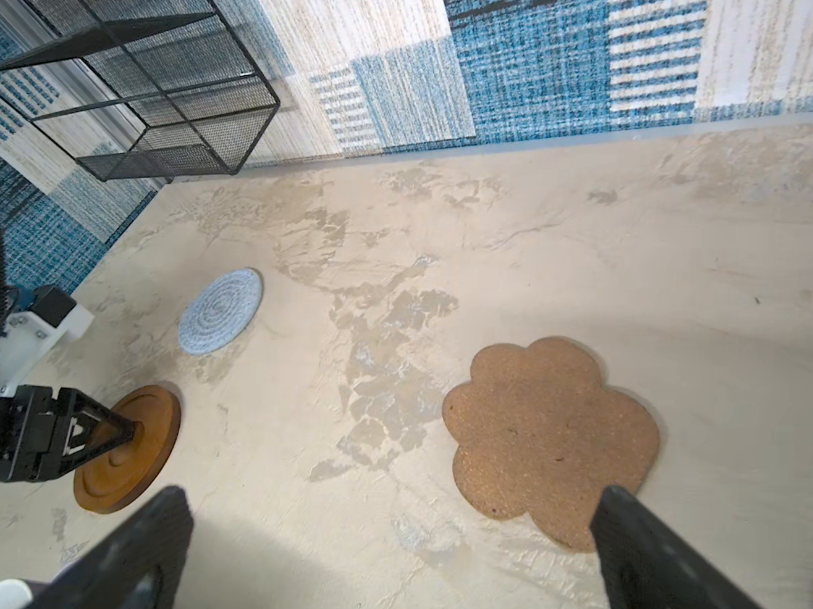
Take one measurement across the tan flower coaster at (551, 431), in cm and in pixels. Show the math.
Actual span ~ 11.5 cm
Edge pixels: (488, 516), (601, 363)
Span in pixels = sqrt((601 - 488)**2 + (516 - 363)**2) = 190 px
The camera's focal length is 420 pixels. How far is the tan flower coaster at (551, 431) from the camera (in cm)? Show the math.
Depth = focal length * actual span / span in pixels = 420 * 11.5 / 190 = 25.4 cm
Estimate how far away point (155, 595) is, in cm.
8.3
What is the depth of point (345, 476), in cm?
29.7
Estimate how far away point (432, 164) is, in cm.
47.8
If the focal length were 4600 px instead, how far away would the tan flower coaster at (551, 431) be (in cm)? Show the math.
Depth = focal length * actual span / span in pixels = 4600 * 11.5 / 190 = 278.4 cm
